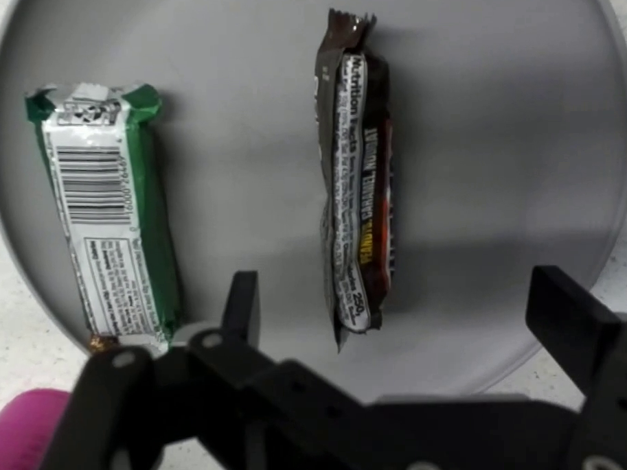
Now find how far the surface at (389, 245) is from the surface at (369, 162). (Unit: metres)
approx. 0.039 m
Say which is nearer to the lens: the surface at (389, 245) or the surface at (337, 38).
the surface at (337, 38)
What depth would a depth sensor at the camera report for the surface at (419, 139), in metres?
approx. 0.211 m
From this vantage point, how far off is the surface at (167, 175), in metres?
approx. 0.218 m
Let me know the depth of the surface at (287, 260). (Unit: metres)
approx. 0.238 m
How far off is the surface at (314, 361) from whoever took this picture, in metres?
approx. 0.264 m
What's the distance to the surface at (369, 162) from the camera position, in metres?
approx. 0.190 m
